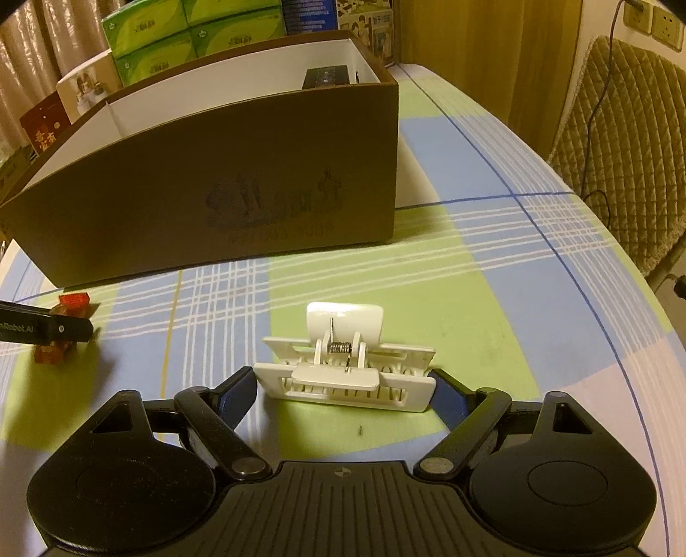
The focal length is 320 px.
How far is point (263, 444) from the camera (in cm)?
15.2
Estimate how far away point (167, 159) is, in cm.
15.3
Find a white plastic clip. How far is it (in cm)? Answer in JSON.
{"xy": [322, 362], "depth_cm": 12.5}
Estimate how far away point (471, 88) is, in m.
0.571
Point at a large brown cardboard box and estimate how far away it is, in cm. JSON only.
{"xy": [213, 159], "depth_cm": 15.9}
